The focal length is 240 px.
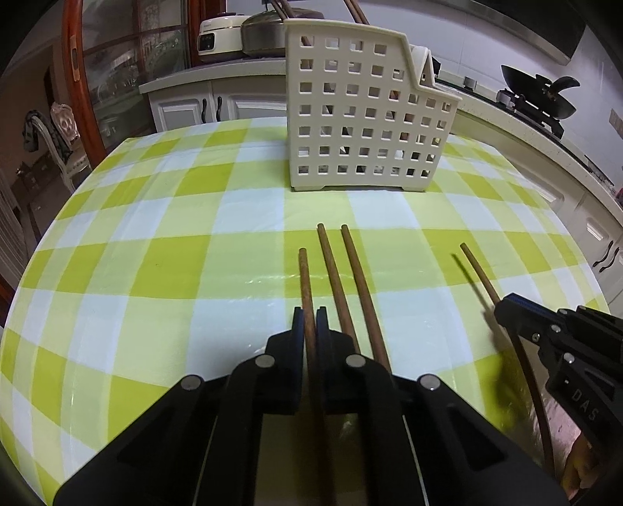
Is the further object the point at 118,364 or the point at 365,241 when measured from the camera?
the point at 365,241

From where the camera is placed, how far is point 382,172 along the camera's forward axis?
0.20 m

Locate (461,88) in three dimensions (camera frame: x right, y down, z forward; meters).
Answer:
(0.362, -0.404, 0.385)

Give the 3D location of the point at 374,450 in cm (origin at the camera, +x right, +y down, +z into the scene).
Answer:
(1.4, 4.3, 3.9)

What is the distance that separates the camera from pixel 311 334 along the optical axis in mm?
128

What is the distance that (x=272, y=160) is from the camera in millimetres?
254

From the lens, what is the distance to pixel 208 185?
22.0 centimetres

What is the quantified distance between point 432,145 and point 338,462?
0.24 metres

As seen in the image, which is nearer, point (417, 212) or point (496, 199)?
point (417, 212)

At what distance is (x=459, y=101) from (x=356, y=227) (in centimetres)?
14.7

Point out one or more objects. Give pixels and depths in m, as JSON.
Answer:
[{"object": "green-checked tablecloth", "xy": [155, 273], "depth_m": 0.150}, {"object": "white perforated basket", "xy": [363, 117], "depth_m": 0.160}]

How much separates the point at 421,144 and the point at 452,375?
0.18m

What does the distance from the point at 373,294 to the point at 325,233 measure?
0.06 meters

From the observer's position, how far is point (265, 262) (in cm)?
16.1

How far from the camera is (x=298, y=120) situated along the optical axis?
0.520 ft

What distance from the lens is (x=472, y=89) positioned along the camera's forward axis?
38.5 cm

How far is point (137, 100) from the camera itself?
73.1 centimetres

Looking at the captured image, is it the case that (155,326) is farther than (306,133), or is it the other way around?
(306,133)
